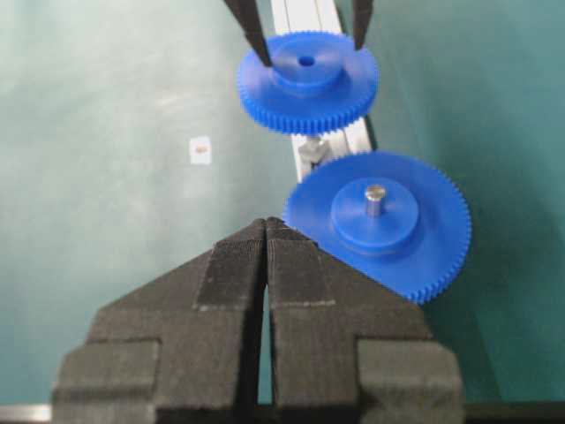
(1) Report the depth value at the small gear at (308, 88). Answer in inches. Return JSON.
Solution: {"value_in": 13.0}
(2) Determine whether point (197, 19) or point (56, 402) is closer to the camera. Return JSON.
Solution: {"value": "point (56, 402)"}
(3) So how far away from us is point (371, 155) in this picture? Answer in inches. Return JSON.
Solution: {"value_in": 15.6}
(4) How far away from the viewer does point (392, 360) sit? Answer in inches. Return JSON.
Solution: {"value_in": 3.0}
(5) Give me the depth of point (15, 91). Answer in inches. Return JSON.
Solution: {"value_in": 21.9}
